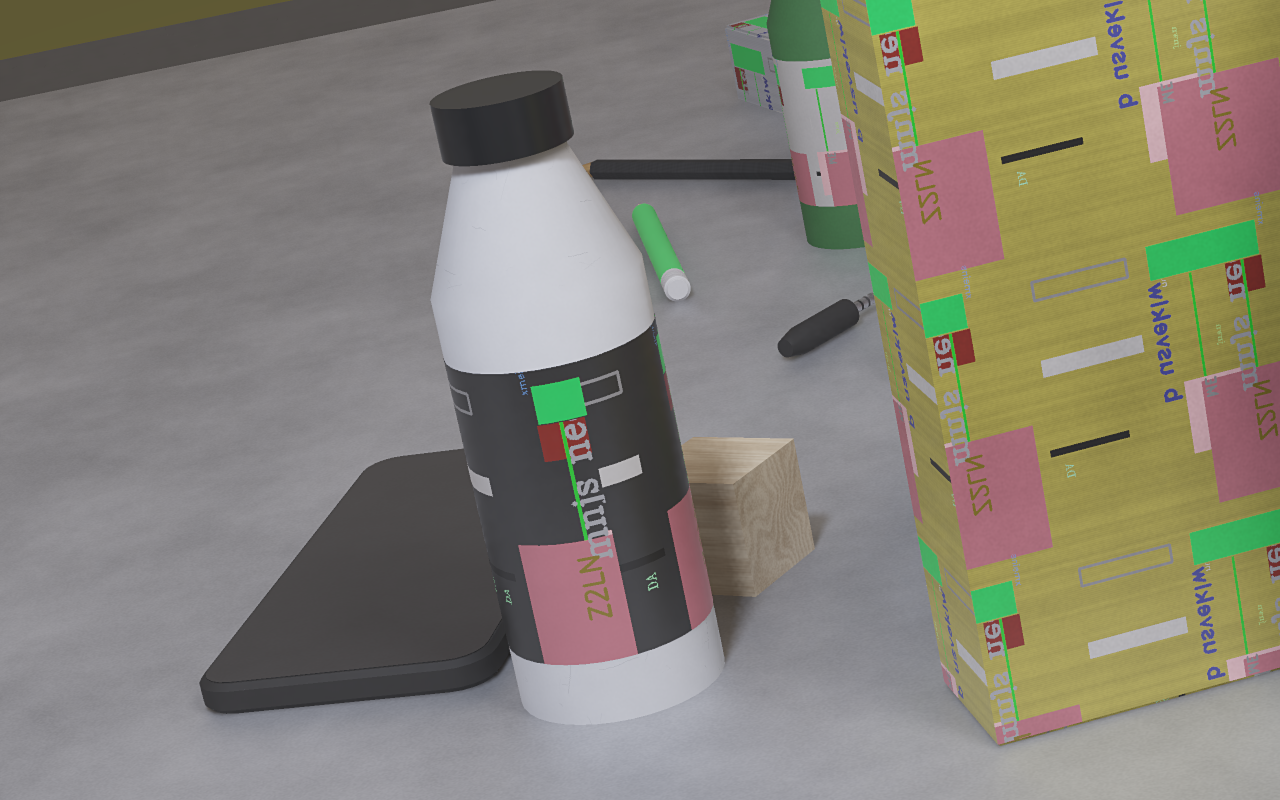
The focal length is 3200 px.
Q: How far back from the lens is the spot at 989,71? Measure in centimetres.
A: The depth is 63.4 centimeters.
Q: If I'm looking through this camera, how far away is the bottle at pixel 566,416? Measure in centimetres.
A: Around 70.4 centimeters.
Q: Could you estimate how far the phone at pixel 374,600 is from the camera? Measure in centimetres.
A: The depth is 80.8 centimeters.
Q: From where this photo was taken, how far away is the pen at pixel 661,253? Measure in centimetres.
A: Estimated at 106.8 centimeters.
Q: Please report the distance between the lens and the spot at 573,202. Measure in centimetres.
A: I'd say 70.2 centimeters.
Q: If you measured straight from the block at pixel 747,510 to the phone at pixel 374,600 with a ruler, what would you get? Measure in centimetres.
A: Around 10.1 centimeters, point to point.
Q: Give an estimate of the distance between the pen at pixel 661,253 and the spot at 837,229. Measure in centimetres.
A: Roughly 5.9 centimeters in a straight line.
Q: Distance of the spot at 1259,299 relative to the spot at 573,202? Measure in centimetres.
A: Around 15.0 centimeters, point to point.
